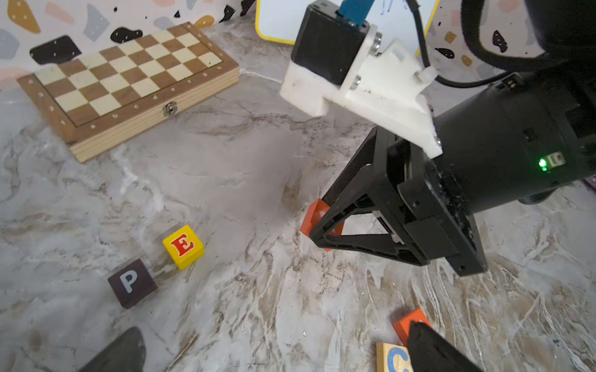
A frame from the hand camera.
1. From this vantage point, how far off is the point at (x=537, y=120)?
A) 203 millimetres
B) 71 millimetres
C) 120 millimetres
C) 120 millimetres
2. Say the depth of the point at (x=141, y=231).
A) 540 millimetres
B) 263 millimetres
B) 263 millimetres
3. The point at (x=593, y=35) — depth?
A) 187 millimetres
B) 94 millimetres
B) 94 millimetres
4. depth from camera for the point at (x=117, y=350)
A) 320 millimetres
B) 157 millimetres
C) 77 millimetres
D) 655 millimetres
C) 77 millimetres
